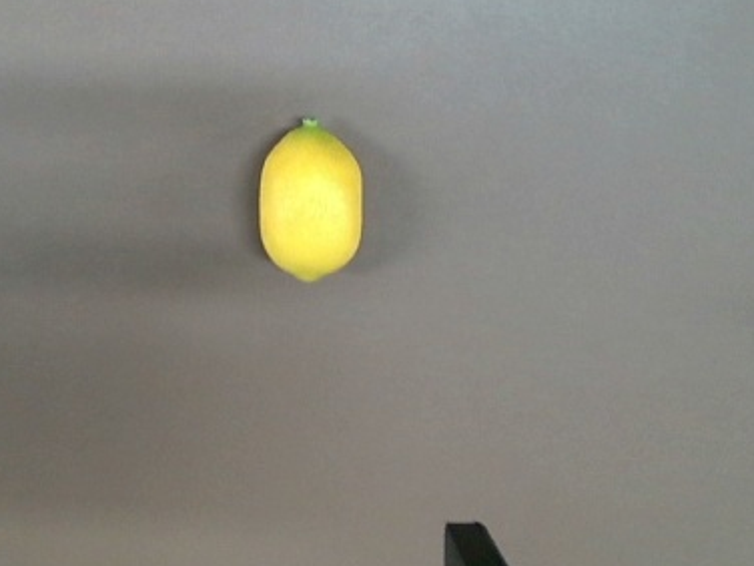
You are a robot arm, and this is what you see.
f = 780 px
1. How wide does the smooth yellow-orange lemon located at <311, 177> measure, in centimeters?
6
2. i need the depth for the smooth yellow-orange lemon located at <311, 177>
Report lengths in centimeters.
42
